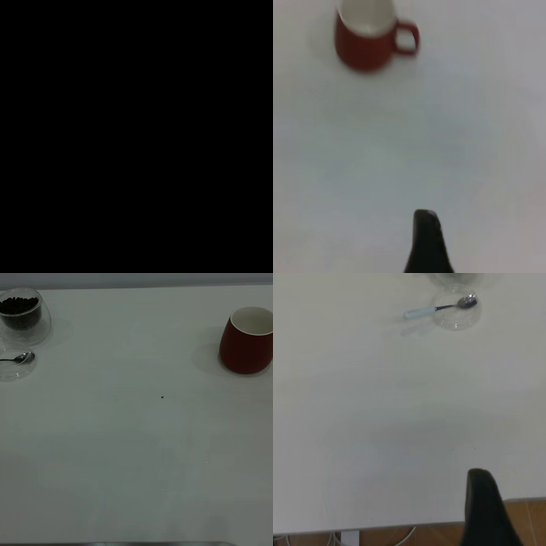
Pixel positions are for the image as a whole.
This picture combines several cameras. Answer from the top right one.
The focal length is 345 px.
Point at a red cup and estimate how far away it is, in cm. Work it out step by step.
Location: (367, 46)
Edge pixels: (334, 36), (419, 36)
Size in the image = 419 - 334 = 85 px
Physical size ≈ 11.8 cm
Distance = focal length · physical size / size in the image = 345 · 11.8 / 85 = 47.9 cm
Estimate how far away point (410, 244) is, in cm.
42.2
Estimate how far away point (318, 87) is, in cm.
50.0
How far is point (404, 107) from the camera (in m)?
0.494
